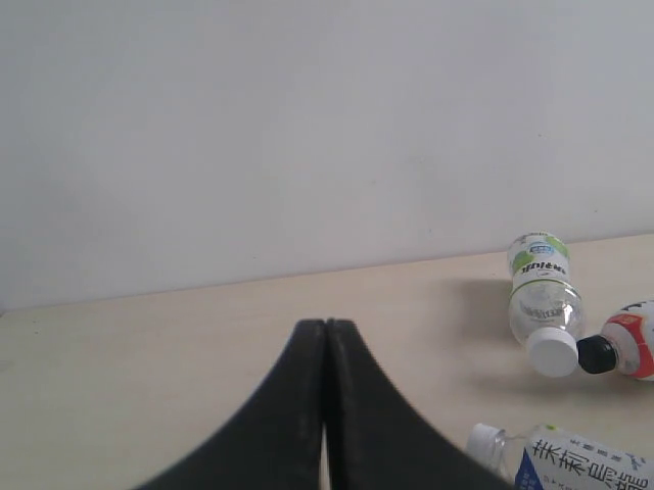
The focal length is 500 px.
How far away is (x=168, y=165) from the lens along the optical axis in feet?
2.13

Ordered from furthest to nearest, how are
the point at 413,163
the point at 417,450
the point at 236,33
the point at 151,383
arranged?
the point at 413,163
the point at 236,33
the point at 151,383
the point at 417,450

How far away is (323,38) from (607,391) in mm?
472

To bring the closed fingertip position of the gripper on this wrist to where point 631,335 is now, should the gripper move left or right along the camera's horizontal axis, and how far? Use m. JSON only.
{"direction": "right", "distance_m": 0.257}

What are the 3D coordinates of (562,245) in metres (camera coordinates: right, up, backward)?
(0.268, -0.026, -0.573)

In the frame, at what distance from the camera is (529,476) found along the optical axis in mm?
311

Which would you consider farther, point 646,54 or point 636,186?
point 636,186

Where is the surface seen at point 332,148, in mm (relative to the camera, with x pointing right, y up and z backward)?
(10, 97, -659)

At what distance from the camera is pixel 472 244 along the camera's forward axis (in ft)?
2.41

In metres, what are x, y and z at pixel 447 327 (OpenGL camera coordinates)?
(0.136, -0.117, -0.563)

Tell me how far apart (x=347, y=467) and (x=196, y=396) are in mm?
472

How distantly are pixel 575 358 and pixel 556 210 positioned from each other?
1.181ft

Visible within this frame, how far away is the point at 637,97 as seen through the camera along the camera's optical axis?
667 mm

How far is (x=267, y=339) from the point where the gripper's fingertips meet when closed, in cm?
47.5

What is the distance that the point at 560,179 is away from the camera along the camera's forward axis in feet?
2.31

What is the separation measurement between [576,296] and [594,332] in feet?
0.32

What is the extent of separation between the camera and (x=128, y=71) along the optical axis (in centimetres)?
60.0

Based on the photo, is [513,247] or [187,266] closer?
[513,247]

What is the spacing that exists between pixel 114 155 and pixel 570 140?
0.60 m

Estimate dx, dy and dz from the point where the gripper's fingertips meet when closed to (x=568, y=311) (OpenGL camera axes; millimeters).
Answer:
(212, -47, -326)

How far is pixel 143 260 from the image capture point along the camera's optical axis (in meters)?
0.70

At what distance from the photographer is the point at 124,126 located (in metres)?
0.62

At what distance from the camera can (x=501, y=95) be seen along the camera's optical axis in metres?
0.65

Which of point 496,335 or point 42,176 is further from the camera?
point 42,176

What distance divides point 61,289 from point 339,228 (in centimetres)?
39.6

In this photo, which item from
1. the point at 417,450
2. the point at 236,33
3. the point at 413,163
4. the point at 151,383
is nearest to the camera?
the point at 417,450

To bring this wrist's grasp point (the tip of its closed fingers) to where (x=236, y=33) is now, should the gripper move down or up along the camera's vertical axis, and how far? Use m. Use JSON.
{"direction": "up", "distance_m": 0.253}
